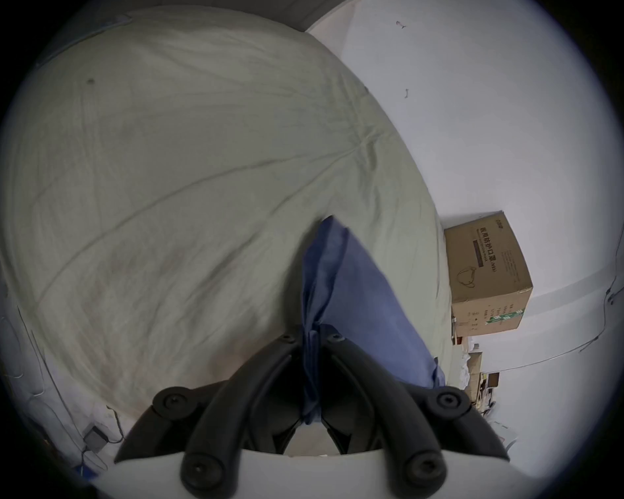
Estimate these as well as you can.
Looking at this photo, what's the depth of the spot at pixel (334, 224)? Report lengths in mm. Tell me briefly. Roughly 168 mm.
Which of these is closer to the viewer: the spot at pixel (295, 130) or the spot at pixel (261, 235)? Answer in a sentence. Pretty sure it's the spot at pixel (261, 235).
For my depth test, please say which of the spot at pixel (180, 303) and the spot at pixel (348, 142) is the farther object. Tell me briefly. the spot at pixel (348, 142)
